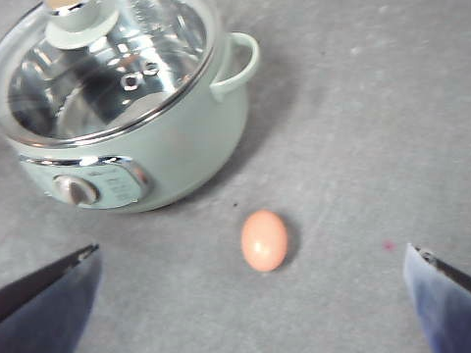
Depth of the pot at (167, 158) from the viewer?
Close to 40.4 cm.
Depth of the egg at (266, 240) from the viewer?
Close to 39.8 cm.
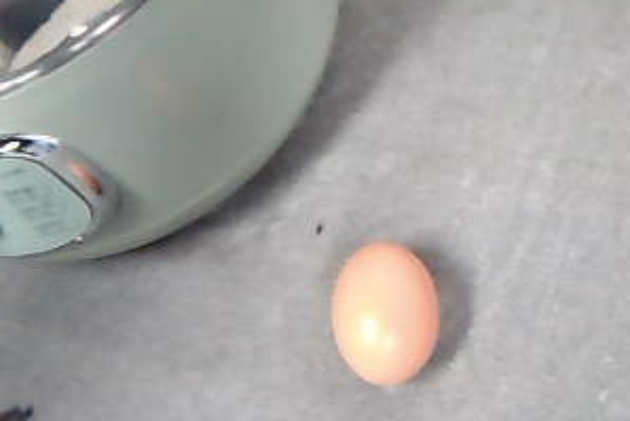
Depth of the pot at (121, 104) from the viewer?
Close to 35.1 cm.
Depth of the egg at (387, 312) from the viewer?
Close to 36.7 cm.
